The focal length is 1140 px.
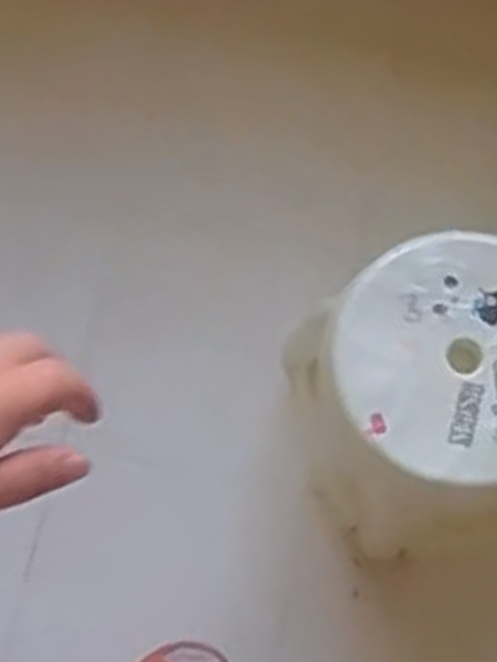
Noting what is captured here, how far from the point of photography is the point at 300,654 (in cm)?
130.7

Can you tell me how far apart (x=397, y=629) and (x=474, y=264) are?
44.1 centimetres

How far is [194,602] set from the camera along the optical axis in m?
1.34

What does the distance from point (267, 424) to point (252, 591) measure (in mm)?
196

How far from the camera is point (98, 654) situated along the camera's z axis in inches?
52.22

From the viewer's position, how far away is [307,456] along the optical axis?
1359 mm

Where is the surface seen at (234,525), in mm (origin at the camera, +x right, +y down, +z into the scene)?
(-16, 231, 1360)

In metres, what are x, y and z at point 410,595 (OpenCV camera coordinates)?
(0.187, 0.305, 1.310)

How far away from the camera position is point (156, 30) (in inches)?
73.89

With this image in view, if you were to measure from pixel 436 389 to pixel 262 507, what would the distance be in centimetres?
33.8

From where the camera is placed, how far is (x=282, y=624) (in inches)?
52.05

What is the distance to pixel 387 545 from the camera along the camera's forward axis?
1.33 metres

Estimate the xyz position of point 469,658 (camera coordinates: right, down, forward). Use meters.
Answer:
(0.249, 0.369, 1.276)

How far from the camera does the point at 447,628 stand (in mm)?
1293

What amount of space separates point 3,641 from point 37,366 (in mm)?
944

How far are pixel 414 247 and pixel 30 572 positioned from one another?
0.60m

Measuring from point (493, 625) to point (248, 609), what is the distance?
0.28m

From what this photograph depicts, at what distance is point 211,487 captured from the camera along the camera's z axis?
1.37 m
